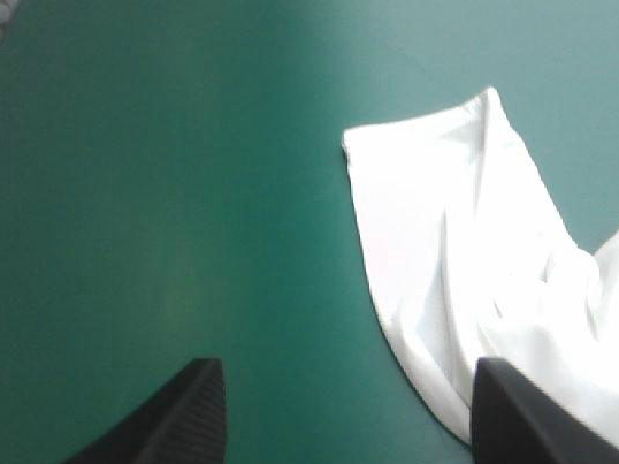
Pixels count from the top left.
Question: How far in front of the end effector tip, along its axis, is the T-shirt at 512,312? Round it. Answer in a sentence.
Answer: The approach depth from the fingertips to the T-shirt at 512,312 is about 0.20 m.

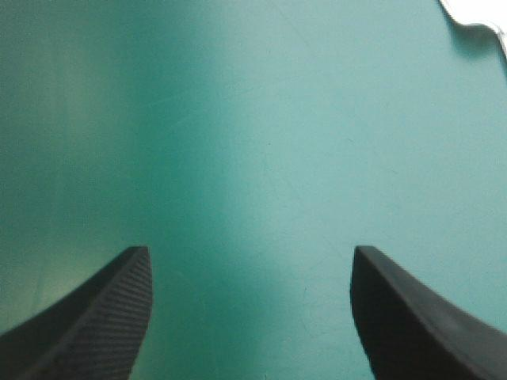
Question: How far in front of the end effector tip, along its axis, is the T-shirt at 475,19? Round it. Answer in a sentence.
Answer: The approach depth from the fingertips to the T-shirt at 475,19 is about 0.31 m.

